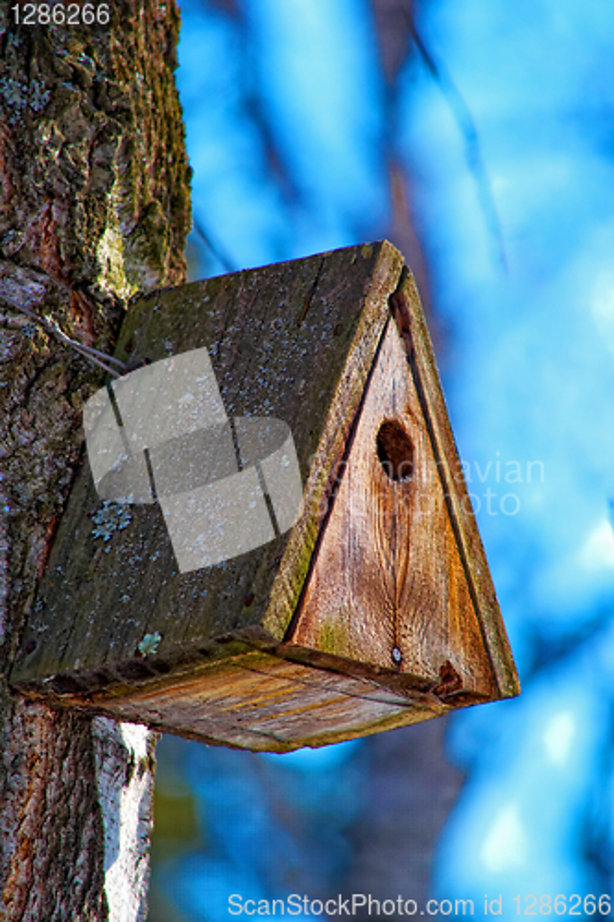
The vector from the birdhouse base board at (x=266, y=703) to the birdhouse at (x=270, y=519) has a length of 5 inches.
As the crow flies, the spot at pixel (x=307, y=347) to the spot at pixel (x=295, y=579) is 6 inches.
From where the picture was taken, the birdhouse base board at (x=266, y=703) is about 31 inches away.
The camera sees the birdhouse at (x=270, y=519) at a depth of 29 inches.
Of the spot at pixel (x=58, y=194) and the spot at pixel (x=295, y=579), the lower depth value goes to the spot at pixel (x=295, y=579).
